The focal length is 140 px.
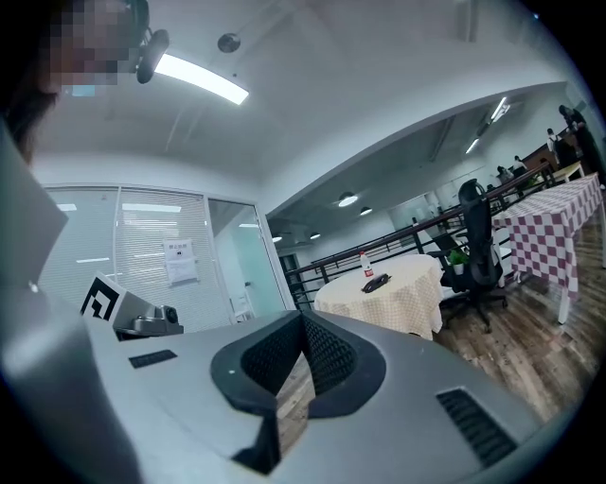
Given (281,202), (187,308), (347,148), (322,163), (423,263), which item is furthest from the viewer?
(281,202)

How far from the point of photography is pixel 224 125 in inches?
71.81

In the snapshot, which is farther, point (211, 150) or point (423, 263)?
point (211, 150)

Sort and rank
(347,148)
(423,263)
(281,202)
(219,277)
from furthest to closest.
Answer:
(281,202)
(347,148)
(219,277)
(423,263)

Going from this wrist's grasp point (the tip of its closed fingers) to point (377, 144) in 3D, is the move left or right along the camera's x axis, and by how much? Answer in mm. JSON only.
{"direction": "right", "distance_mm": 979}

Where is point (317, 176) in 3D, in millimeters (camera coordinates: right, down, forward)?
(222, -961, 2032)

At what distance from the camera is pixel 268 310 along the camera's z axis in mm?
2393

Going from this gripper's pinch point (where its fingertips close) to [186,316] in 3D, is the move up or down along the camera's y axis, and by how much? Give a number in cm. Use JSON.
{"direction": "down", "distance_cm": 72.8}

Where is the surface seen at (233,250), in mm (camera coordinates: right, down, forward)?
(-1137, 161, 2203)

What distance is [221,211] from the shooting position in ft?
6.585

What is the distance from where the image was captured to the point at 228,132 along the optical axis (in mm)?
1990

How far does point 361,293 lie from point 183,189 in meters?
2.288

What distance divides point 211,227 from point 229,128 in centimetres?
175.7

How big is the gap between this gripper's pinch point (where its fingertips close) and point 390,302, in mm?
749

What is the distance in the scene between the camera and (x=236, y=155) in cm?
246.0

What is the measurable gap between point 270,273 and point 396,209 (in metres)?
6.766

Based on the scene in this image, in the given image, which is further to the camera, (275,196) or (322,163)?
(275,196)

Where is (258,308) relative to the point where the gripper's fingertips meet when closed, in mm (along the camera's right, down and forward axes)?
(-847, 1254, 2401)

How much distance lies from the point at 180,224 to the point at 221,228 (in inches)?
24.49

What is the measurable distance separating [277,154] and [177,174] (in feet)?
5.835

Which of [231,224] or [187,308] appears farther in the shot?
[231,224]

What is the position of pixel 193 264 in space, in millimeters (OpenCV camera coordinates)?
(-1240, 273, 1383)

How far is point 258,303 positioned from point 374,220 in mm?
6390

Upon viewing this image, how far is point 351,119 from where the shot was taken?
1684 millimetres

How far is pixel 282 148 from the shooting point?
244.8cm

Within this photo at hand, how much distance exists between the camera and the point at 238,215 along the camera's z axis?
230.7 centimetres

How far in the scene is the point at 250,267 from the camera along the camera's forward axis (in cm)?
252.6
